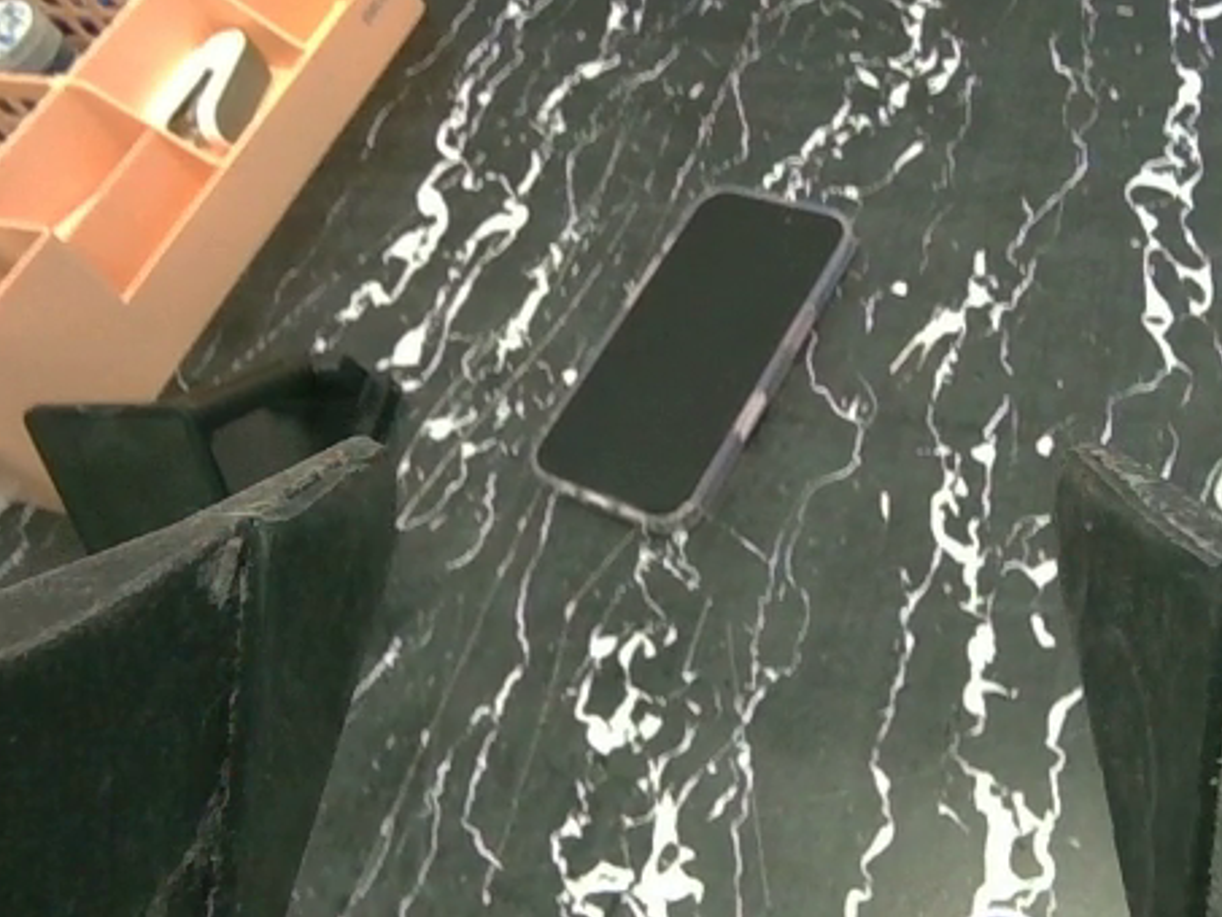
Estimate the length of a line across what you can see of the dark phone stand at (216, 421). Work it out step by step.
Physical size: about 11.9 cm
Edge pixels: (55, 484), (359, 366)
Apparent size = sqrt((359 - 55)^2 + (484 - 366)^2) = 326 px
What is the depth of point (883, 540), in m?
0.401
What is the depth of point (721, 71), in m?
0.567
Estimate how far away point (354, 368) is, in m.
0.480
